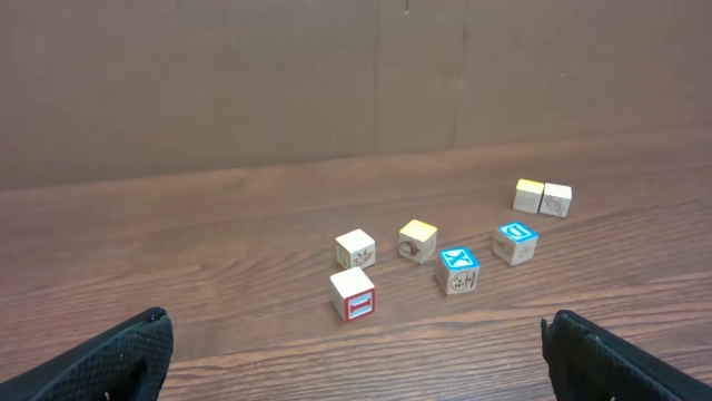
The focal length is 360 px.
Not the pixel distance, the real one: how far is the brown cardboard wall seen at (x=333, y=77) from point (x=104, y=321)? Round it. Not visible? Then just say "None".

43 cm

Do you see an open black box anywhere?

nope

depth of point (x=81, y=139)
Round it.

I'd estimate 56 cm.

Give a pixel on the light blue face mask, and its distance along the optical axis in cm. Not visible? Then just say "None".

None

